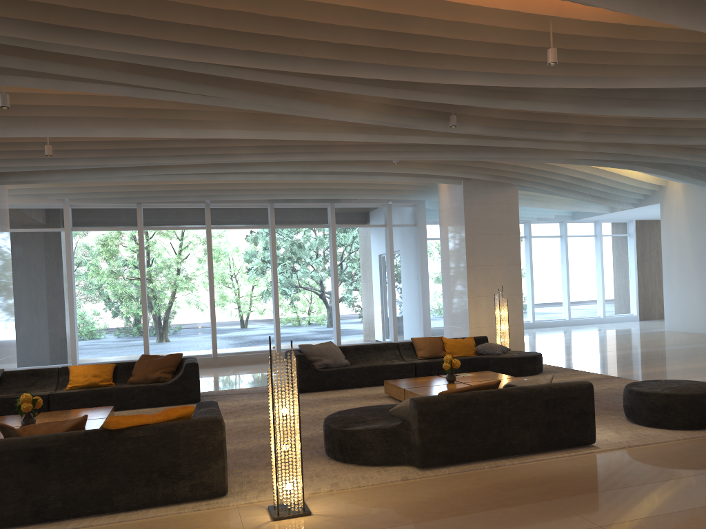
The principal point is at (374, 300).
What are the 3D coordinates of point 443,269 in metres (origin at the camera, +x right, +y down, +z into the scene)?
(1.52, -0.66, 13.34)

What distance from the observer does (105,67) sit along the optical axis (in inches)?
219

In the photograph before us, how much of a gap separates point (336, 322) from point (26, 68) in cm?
930

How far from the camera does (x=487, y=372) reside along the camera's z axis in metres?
8.64

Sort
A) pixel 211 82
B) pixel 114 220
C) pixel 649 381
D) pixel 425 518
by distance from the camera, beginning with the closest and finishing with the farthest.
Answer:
1. pixel 425 518
2. pixel 211 82
3. pixel 649 381
4. pixel 114 220

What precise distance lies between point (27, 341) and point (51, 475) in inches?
375

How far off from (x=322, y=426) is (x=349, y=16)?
409cm

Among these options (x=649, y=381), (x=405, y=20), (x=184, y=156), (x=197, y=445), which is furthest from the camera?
(x=184, y=156)

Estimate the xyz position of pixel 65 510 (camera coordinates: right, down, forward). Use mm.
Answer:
(-2058, 1405, 4080)

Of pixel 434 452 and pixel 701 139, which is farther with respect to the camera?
pixel 701 139

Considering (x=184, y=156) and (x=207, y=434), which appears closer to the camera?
(x=207, y=434)

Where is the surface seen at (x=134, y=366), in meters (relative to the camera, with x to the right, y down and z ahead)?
(-3.45, 0.97, 8.81)

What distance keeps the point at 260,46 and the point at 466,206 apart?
296 inches

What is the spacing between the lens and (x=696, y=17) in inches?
200

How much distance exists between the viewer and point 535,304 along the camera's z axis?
20215 millimetres

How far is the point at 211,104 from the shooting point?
21.2 ft

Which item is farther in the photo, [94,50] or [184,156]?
[184,156]

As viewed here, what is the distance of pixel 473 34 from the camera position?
5.69 m

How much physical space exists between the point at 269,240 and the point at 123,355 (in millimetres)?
3943

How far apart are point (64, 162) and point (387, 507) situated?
7.46 metres

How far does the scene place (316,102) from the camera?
6.79m

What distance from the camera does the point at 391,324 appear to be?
1451 centimetres

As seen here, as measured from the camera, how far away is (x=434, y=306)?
19.1m
